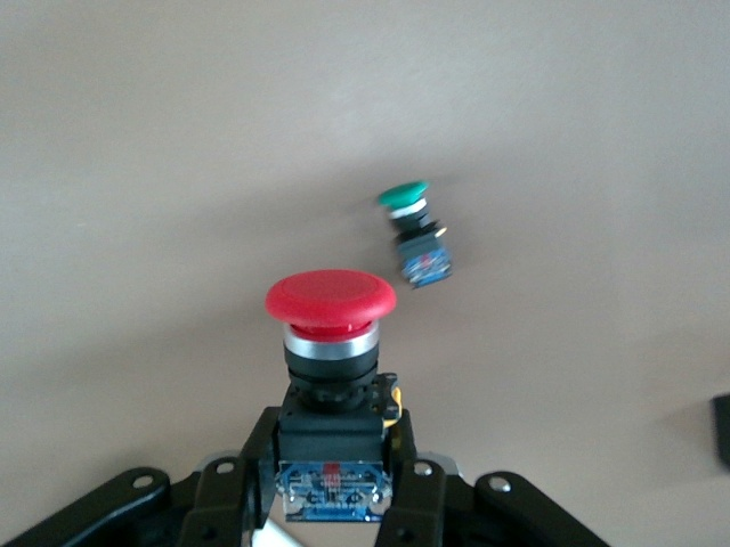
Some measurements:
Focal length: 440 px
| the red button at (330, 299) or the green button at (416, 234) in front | The red button |
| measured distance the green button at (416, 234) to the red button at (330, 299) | 22.4 centimeters |
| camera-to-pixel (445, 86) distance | 33.7 centimeters |
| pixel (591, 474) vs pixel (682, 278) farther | Pixel (591, 474) |
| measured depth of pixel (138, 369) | 41.5 centimeters |
